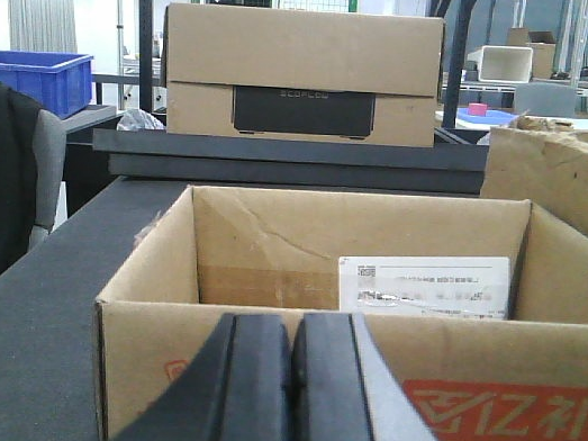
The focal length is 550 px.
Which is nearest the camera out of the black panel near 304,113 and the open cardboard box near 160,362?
Looks like the open cardboard box.

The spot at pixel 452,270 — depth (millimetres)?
About 354 millimetres.

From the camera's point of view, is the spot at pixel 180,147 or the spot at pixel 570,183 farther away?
The farther one is the spot at pixel 180,147.

